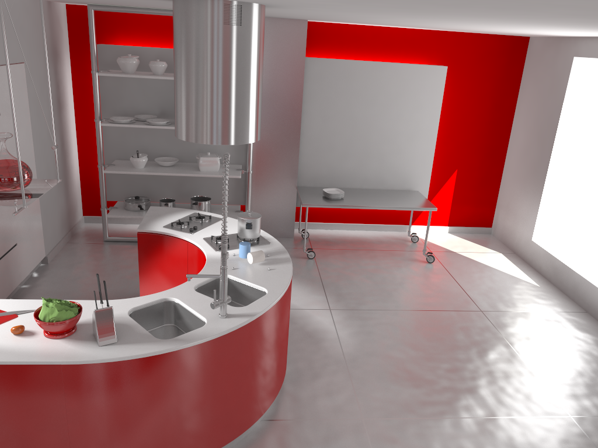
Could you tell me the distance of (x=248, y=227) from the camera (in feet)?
12.9

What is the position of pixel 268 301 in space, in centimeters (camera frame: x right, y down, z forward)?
(-19, 47, 314)

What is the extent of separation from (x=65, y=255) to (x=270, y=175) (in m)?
2.49

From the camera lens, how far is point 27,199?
2.35 metres

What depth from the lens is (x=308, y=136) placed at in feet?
20.5

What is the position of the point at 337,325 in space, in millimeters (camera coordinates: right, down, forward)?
(343, 909, 4646)

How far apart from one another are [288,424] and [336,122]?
12.6 feet

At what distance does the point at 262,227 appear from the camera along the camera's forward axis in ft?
21.4

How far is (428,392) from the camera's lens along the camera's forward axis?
3823 millimetres

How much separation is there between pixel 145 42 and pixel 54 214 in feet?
7.27

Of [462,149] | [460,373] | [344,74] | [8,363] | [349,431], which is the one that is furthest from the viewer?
[462,149]

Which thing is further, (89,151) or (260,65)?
(89,151)

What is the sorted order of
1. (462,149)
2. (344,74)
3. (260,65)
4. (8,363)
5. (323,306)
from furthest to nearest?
(462,149)
(344,74)
(323,306)
(260,65)
(8,363)

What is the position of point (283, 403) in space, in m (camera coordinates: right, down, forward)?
(-0.11, 1.25, 3.60)

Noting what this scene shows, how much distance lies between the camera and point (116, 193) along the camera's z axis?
6.27m

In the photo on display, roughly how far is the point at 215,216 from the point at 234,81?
1.38 m

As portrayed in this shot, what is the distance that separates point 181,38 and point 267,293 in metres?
1.81

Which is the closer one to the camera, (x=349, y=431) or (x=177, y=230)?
(x=349, y=431)

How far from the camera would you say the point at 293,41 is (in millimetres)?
5793

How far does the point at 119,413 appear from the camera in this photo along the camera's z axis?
8.60ft

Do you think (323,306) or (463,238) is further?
(463,238)

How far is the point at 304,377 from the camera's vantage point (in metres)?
3.89

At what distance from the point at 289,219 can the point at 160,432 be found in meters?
3.98
